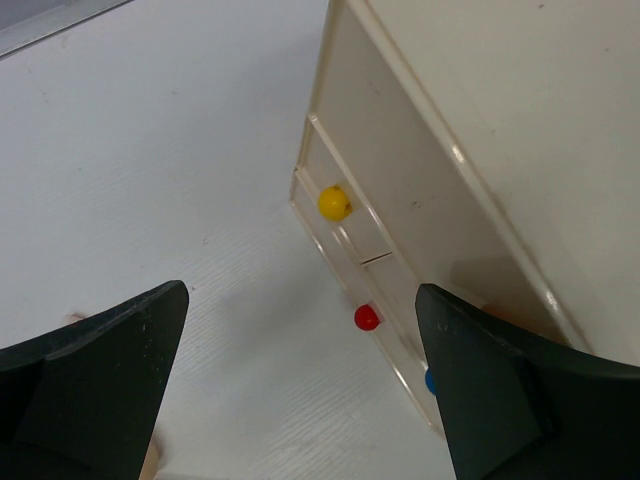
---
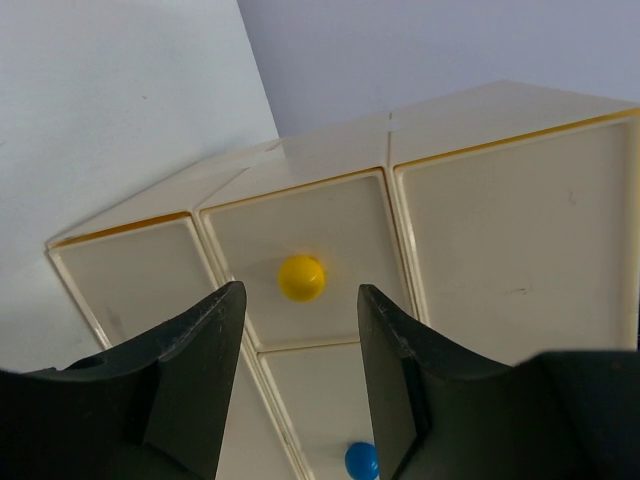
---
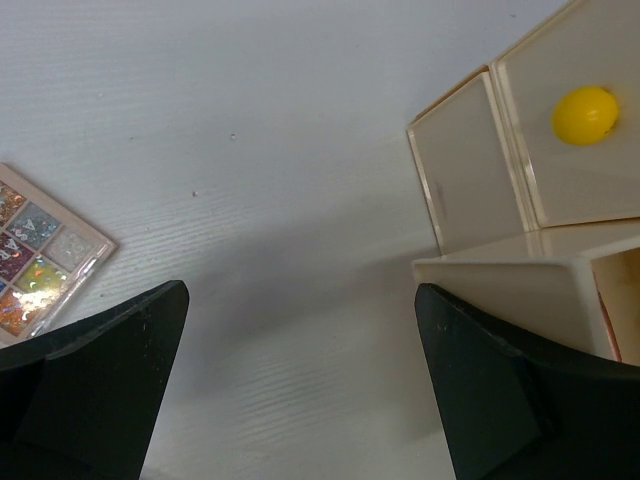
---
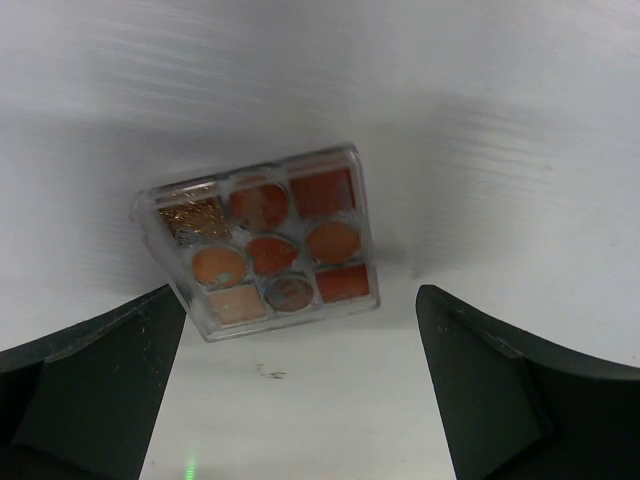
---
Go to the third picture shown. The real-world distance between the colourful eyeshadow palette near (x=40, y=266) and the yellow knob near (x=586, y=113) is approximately 24cm.
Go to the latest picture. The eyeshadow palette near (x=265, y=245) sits 12cm from the camera.
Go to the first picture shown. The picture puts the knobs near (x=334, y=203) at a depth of 19cm.
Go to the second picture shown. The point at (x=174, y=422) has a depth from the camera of 8cm.
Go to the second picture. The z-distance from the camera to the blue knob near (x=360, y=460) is 20cm.
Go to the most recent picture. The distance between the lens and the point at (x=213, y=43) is 10cm.
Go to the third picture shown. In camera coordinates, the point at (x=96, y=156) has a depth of 20cm.
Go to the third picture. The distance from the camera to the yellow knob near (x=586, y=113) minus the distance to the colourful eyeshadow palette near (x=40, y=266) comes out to -7cm.
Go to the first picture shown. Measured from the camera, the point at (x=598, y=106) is 11cm away.
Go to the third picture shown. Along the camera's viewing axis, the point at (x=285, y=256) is 22cm out.
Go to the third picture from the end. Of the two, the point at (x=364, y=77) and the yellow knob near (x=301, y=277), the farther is the point at (x=364, y=77).
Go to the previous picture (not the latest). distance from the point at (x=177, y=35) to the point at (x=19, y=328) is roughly 17cm
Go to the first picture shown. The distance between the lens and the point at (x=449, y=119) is 10cm.
